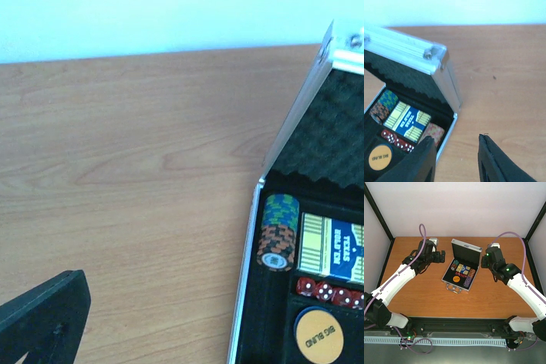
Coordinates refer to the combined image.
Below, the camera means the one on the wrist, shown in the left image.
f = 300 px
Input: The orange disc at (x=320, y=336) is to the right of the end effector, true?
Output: yep
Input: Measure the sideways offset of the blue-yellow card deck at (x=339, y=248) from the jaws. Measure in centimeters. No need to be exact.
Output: 13 cm to the right
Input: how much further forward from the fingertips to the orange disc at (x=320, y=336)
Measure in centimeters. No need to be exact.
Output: approximately 14 cm
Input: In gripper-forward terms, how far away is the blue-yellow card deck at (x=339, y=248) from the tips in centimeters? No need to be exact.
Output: approximately 20 cm
